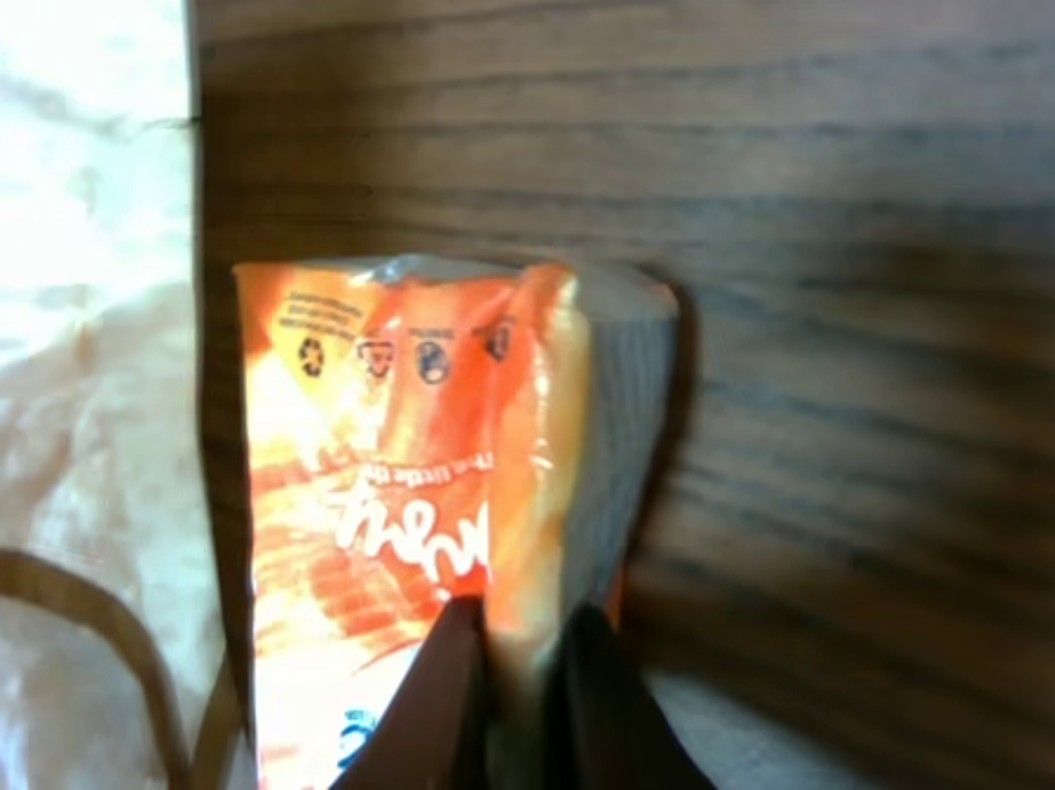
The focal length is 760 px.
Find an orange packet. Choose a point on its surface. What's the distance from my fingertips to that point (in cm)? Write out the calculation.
Where the fingertips would meet: pixel (545, 644), depth ~ 9.5 cm
Orange packet: pixel (455, 380), depth ~ 8.8 cm
Forward = object depth - fingertip depth = 8.8 - 9.5 = -0.7 cm
Right of the fingertips ~ -1.0 cm
Down from the fingertips ~ -3.3 cm
Distance = sqrt(forward**2 + right**2 + down**2) = sqrt((-0.7)**2 + (-1.0)**2 + (-3.3)**2) = 3.5 cm
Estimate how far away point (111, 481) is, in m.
0.091
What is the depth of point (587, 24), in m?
0.098
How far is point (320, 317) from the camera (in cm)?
9.3
